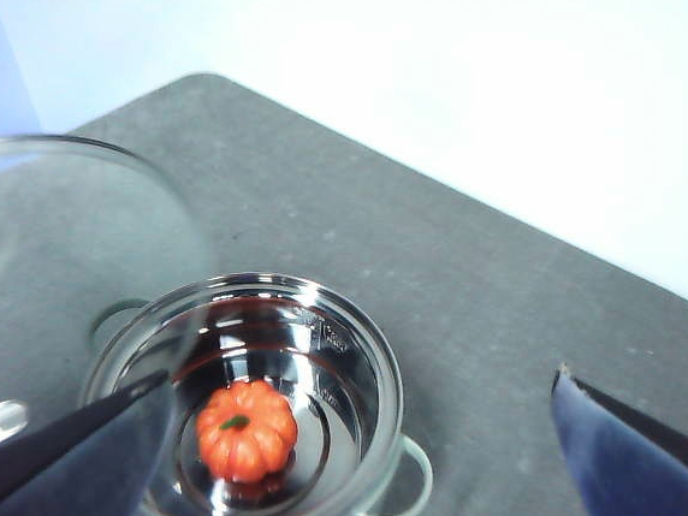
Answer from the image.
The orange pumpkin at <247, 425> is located 31.6 cm from the end effector's fingertips.
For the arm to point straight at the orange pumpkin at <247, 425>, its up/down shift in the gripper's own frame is 18.6 cm down.
